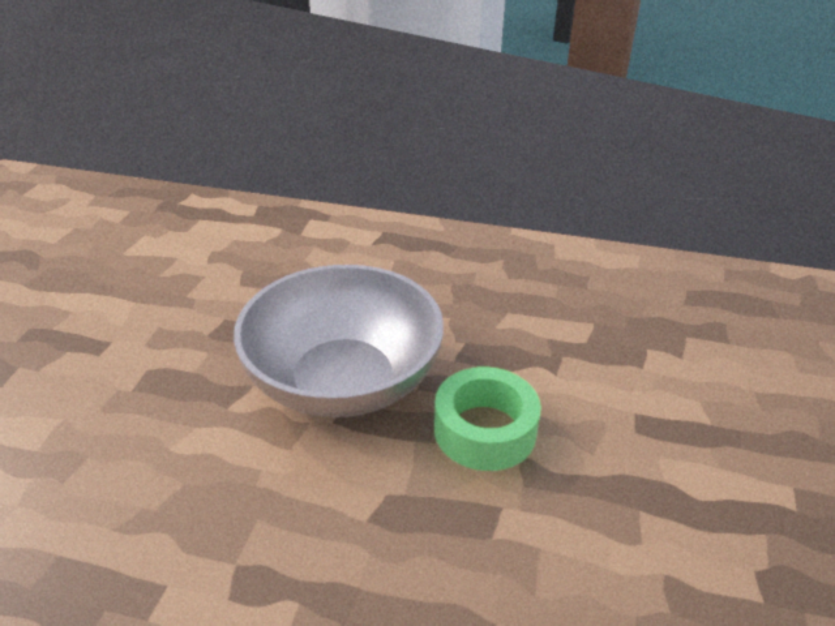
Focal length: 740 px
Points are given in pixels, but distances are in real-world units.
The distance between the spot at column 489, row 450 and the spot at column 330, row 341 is 116 millimetres.
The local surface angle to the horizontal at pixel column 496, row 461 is 90°.
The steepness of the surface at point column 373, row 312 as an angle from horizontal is 45°.
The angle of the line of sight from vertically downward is 51°.
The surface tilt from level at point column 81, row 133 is 0°.
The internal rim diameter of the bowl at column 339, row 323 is 95 millimetres.
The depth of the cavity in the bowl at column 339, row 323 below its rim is 31 millimetres.
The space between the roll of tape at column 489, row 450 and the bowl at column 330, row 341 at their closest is 8 millimetres.
